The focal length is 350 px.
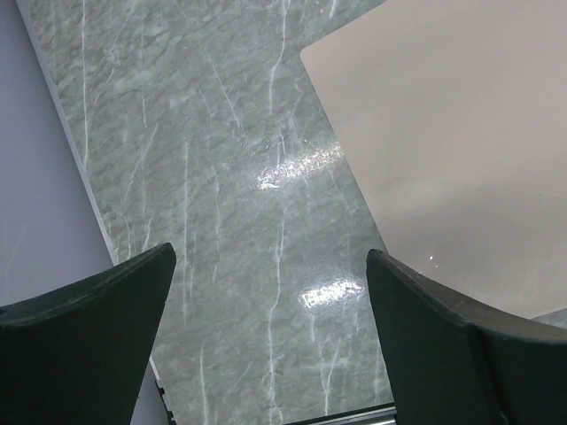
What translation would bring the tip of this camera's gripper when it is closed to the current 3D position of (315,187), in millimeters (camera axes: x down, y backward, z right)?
(-44, -185, 38)

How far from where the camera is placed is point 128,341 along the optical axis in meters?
0.11

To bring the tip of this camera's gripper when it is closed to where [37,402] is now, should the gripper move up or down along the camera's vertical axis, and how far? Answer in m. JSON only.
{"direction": "down", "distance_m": 0.021}

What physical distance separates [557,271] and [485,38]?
0.21 metres

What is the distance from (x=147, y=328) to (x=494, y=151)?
0.996ft

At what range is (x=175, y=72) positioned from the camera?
359 millimetres

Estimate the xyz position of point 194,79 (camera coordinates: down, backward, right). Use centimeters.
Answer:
(-13.9, -35.5, -9.0)

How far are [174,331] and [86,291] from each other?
320mm

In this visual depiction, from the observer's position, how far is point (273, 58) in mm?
334

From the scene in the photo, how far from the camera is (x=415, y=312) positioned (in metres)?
0.10

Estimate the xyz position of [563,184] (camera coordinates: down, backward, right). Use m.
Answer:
(-0.025, -0.286, 0.234)

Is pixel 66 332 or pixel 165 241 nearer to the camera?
pixel 66 332

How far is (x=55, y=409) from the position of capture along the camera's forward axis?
7.6cm

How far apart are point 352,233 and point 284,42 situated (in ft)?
0.63

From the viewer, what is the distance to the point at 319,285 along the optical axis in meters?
0.34

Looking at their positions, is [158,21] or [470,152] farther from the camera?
[158,21]

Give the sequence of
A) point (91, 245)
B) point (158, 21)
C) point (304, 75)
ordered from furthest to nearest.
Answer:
point (91, 245) → point (158, 21) → point (304, 75)

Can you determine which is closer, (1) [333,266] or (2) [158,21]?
(1) [333,266]

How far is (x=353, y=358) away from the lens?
1.114 ft

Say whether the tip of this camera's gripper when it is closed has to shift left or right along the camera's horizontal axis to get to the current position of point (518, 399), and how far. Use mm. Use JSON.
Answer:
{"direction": "right", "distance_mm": 46}

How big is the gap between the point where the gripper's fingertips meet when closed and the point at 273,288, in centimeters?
21.2

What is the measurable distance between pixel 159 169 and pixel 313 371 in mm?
266

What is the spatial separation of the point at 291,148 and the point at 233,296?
164 mm

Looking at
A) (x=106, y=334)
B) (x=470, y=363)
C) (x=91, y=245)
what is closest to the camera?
(x=470, y=363)

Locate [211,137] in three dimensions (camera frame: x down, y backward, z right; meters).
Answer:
(-0.079, -0.356, -0.073)

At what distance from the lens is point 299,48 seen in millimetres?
328

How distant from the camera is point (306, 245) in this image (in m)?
0.34
